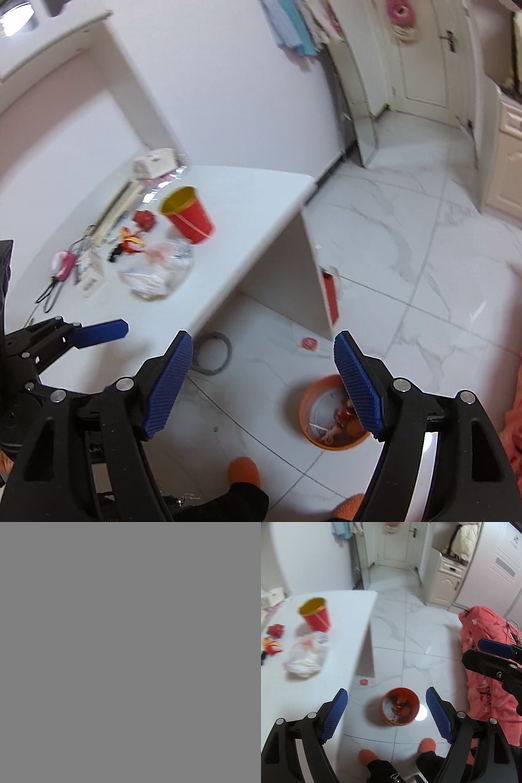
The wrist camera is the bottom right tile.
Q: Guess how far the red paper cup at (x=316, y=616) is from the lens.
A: Approximately 22.1 centimetres.
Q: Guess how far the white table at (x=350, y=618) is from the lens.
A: Approximately 30.2 centimetres.
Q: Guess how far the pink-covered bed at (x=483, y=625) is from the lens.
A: Approximately 79.6 centimetres.
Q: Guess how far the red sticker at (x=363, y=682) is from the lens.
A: Approximately 94.6 centimetres.
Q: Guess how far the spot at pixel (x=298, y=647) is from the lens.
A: Approximately 18.0 centimetres.
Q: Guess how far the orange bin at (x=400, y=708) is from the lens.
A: Approximately 82.7 centimetres.
